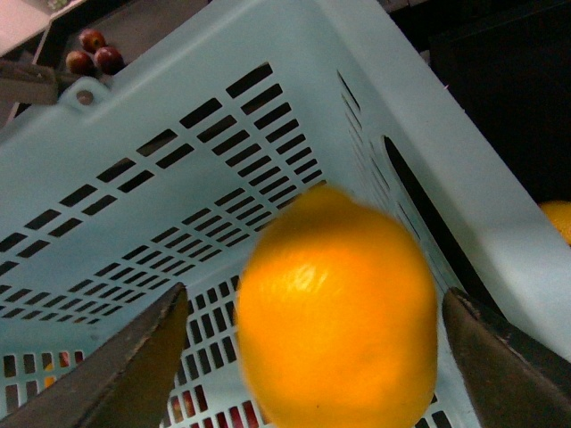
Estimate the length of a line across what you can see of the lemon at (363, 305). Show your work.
True size ≈ 6.0 cm
Opposite edges: (236, 305), (436, 305)
Apparent size = 436 - 236 = 200 px
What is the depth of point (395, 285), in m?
0.098
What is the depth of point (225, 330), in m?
0.329
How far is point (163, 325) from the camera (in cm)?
8.2
